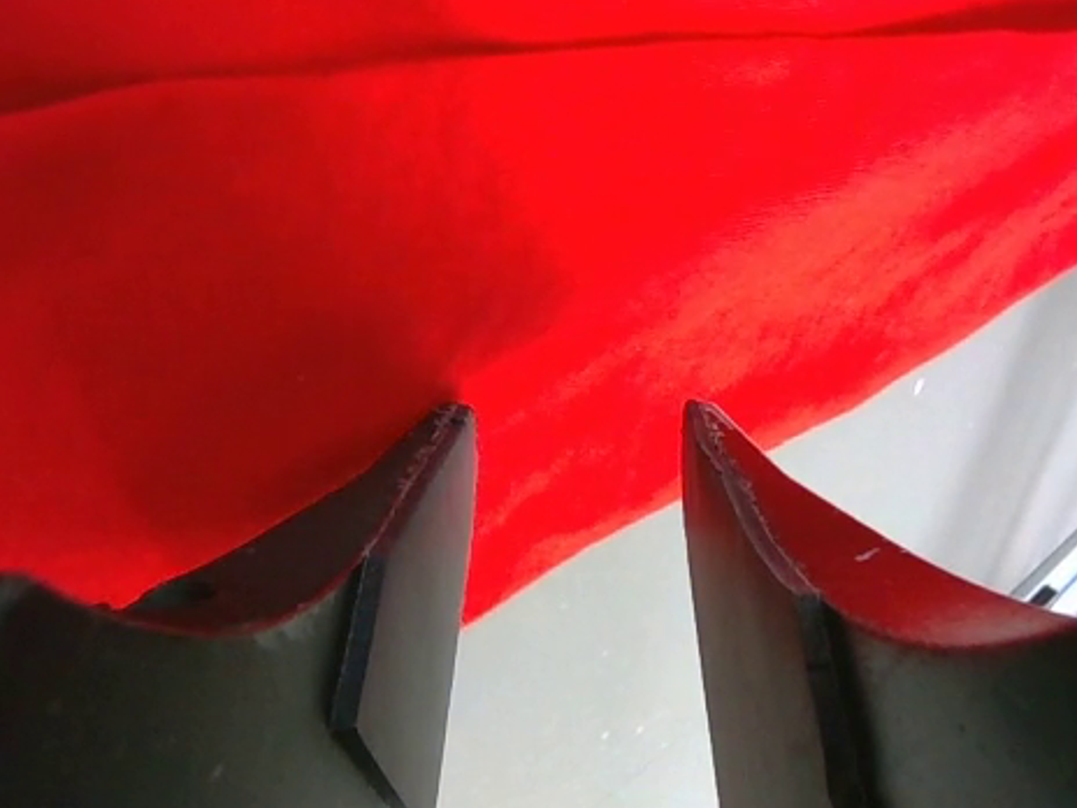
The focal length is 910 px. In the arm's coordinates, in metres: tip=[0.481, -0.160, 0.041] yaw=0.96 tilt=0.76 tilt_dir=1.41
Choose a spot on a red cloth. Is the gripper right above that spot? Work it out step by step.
Red cloth: at (282, 98)
Spot straight below the gripper: (523, 386)
Gap right in the picture ≈ -0.034 m
Gap up in the picture ≈ 0.061 m
Picture right, in the arm's axes = (cos(yaw), sin(yaw)) = (cos(0.96), sin(0.96)) = (0.574, 0.819)
Picture up, in the arm's axes = (-sin(yaw), cos(yaw)) = (-0.819, 0.574)
Move = gap right × picture right + gap up × picture up = -0.034 × (0.574, 0.819) + 0.061 × (-0.819, 0.574) = (-0.069, 0.007) m
New position = tip + move = (0.481, -0.160) + (-0.069, 0.007) = (0.412, -0.153) m
Distance to move = √((-0.069)² + 0.007²) = 0.069 m
Lined up (within 0.02 m)? 0.069 ≥ 0.02, so no
